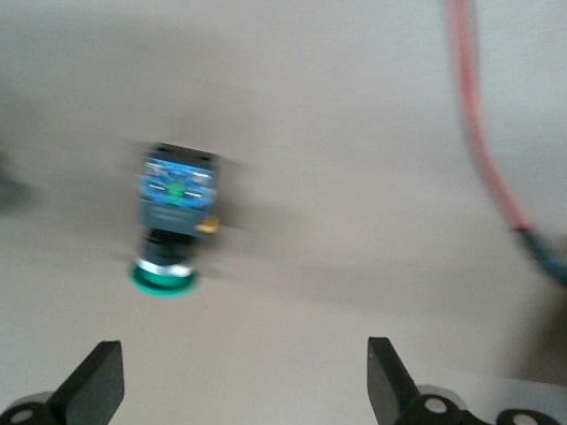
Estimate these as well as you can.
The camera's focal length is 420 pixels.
### Along the approach direction, how far must the gripper still advance to reach the green-capped button @ x=174, y=219? A rough figure will do. Spell it out.
Six centimetres

### With respect to the gripper, is the green-capped button @ x=174, y=219 located on the left or on the right?
Left

